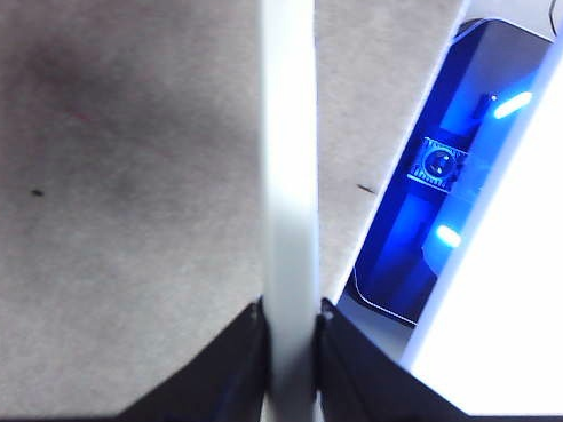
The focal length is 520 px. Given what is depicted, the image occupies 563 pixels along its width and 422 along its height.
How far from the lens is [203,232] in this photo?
0.255 metres

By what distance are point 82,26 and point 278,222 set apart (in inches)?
7.53

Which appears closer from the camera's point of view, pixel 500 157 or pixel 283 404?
pixel 283 404

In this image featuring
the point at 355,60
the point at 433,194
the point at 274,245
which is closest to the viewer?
the point at 274,245

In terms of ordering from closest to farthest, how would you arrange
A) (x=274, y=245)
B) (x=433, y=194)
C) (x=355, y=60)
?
(x=274, y=245) → (x=355, y=60) → (x=433, y=194)

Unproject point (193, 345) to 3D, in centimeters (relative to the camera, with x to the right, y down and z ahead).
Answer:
(-4.3, 6.7, 26.0)

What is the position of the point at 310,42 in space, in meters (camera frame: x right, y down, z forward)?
(0.006, -0.034, 0.106)

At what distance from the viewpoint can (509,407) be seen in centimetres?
26.5

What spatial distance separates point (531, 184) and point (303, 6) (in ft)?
0.629

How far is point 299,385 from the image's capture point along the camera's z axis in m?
0.112

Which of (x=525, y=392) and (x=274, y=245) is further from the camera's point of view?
(x=525, y=392)

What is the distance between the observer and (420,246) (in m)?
0.912

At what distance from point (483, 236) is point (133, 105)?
0.597 ft

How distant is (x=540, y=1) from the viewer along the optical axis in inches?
39.19

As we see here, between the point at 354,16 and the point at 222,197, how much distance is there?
106mm

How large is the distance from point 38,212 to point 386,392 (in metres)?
0.221

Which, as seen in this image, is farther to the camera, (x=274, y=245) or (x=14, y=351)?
(x=14, y=351)

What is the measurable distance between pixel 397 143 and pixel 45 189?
0.172 meters

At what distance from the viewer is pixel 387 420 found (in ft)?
0.242

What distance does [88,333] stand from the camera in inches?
10.26

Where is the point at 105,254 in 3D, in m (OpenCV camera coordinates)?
(-0.086, 0.021, 0.257)

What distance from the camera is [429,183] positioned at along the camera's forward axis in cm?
87.9

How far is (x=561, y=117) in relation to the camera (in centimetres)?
25.0
